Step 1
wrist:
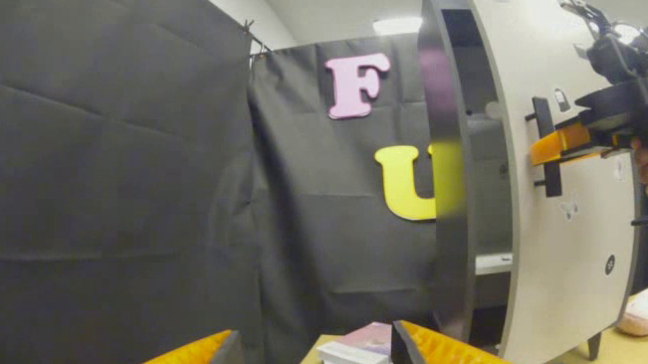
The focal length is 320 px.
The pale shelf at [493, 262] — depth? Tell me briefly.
It's 54.6 centimetres away.
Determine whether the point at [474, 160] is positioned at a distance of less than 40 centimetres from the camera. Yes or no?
No
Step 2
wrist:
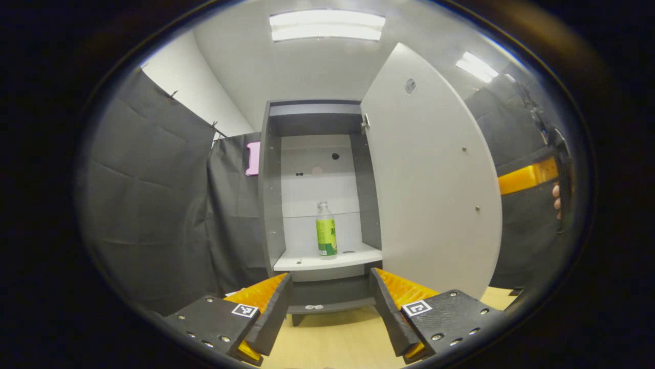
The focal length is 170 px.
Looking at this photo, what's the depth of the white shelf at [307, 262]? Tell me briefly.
About 45.9 centimetres.
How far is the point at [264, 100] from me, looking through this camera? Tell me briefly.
It's about 231.3 centimetres away.
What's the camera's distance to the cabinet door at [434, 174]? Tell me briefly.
Depth: 26.2 centimetres.
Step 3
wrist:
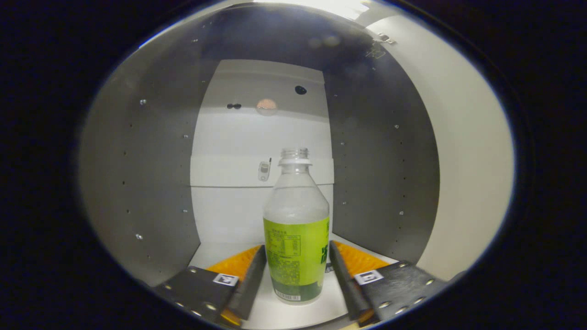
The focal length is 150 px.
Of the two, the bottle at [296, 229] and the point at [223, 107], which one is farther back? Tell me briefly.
It would be the point at [223, 107].
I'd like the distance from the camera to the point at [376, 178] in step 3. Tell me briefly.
The depth is 24.4 centimetres.
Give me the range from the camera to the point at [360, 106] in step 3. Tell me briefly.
Roughly 27.6 centimetres.
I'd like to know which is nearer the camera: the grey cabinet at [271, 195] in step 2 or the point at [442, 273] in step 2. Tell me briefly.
The point at [442, 273] in step 2 sits closer.
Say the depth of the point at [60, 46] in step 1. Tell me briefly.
Depth: 48.8 centimetres.
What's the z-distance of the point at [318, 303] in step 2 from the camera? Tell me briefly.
About 45.1 centimetres from the camera.
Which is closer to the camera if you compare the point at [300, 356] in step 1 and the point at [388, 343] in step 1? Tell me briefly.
the point at [388, 343] in step 1
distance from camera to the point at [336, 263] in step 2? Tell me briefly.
Estimated at 44.0 centimetres.
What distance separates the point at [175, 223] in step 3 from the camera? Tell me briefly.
Roughly 16.7 centimetres from the viewpoint.
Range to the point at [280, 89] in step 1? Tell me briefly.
Approximately 137.8 centimetres.
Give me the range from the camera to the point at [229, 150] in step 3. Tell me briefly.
Around 31.5 centimetres.
